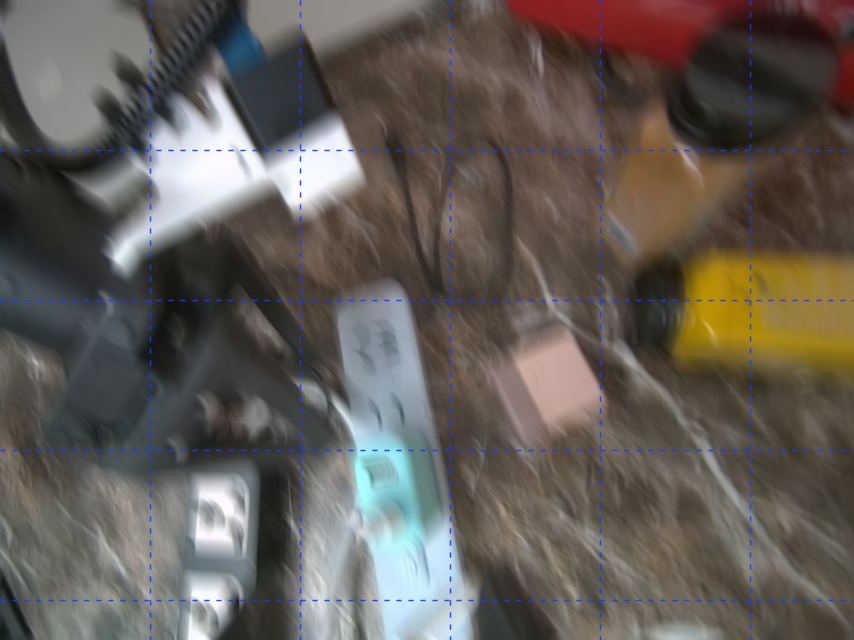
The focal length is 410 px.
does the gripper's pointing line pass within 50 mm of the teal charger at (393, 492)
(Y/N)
Y
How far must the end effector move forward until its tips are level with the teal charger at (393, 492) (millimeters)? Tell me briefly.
About 63 mm, forward only.
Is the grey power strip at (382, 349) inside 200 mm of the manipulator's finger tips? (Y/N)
Y
